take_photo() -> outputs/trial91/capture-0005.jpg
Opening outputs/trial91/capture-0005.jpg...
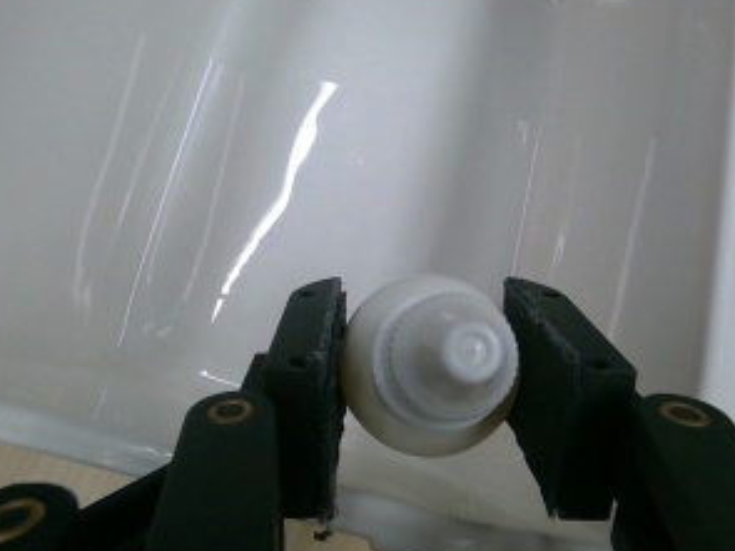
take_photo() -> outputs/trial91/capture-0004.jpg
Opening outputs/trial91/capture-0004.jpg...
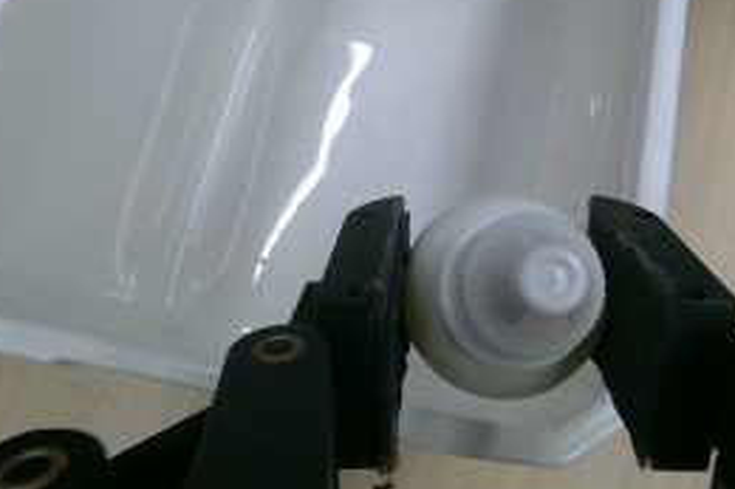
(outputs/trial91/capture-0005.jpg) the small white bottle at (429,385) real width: 2.7 cm
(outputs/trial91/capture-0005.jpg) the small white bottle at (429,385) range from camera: 8.1 cm
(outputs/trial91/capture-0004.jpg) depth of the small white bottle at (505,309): 8.1 cm
